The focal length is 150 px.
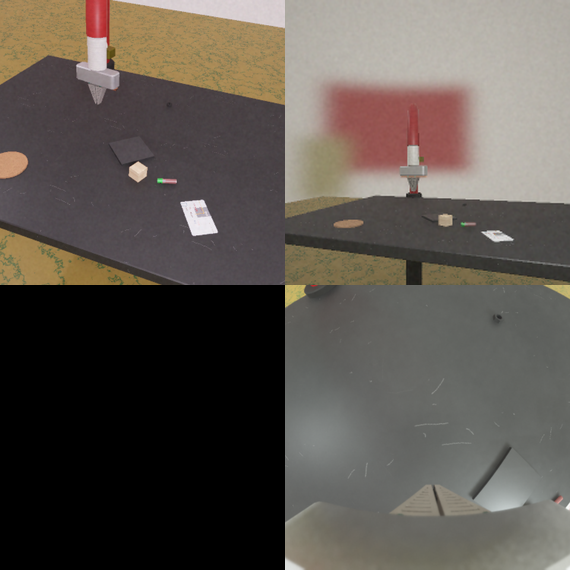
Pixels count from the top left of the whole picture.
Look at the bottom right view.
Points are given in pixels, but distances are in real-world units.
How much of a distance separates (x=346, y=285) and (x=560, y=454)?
0.523m

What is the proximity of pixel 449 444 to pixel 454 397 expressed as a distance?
6.0 centimetres

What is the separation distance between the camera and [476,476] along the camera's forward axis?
197mm

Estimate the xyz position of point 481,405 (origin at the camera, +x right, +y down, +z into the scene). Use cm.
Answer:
(7.3, -3.0, 19.6)

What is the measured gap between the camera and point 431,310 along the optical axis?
0.191 metres

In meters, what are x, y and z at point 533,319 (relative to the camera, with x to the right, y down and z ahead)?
(0.221, -0.216, 0.204)

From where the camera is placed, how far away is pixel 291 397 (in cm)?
17.8

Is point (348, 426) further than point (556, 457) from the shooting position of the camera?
No

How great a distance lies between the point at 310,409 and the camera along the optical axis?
0.181 meters

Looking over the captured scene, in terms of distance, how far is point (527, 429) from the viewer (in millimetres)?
202

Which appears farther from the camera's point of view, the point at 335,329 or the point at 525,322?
the point at 525,322

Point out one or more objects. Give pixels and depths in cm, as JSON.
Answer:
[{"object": "tile", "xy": [508, 484], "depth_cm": 19.3}, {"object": "nut", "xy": [498, 317], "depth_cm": 19.6}]

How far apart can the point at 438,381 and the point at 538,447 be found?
0.191m

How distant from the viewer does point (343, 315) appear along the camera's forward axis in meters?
0.182

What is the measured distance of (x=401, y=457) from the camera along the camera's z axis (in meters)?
0.190

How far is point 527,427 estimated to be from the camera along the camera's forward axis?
0.661ft

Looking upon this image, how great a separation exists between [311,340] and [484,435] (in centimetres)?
31.6
